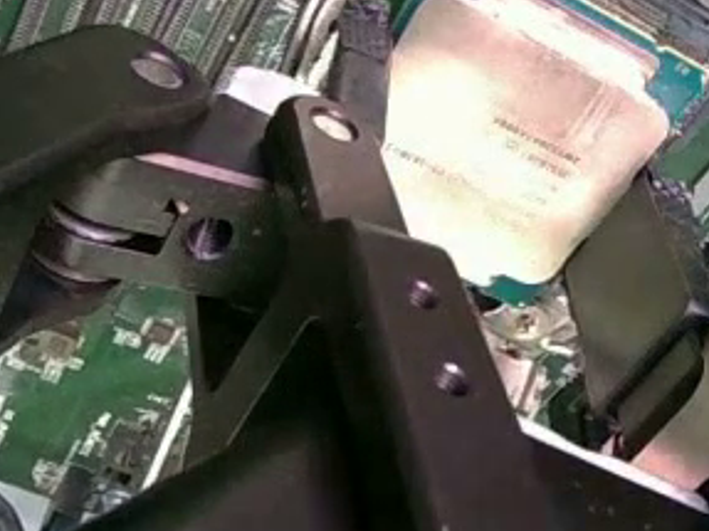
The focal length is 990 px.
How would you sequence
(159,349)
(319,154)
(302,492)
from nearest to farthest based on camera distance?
(302,492) → (319,154) → (159,349)

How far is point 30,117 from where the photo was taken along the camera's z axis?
0.09 metres

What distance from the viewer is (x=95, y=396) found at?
0.691 feet

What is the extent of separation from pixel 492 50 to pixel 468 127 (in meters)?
0.01

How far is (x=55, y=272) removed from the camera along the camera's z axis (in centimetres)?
10.3

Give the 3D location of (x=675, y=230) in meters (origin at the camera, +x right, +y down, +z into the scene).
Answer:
(0.045, -0.005, 0.136)

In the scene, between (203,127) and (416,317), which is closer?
(416,317)

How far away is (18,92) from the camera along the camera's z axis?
0.09m

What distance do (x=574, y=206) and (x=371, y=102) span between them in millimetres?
43

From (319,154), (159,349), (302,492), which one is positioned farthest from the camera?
(159,349)

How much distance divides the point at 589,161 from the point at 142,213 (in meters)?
0.07

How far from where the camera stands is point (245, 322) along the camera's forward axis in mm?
112

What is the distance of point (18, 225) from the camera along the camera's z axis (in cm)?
8.9

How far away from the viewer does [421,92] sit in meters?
0.14

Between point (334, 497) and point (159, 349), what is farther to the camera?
point (159, 349)

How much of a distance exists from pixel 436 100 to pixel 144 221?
0.177 feet

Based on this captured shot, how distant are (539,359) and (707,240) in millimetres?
41

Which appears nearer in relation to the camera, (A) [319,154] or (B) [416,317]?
(B) [416,317]

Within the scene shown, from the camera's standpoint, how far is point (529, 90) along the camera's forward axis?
13.9 centimetres

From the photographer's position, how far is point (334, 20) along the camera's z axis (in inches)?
5.33

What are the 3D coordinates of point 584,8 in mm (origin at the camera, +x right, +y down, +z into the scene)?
(34, -38, 140)

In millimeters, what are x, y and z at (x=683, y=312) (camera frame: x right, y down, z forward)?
(42, 6, 124)
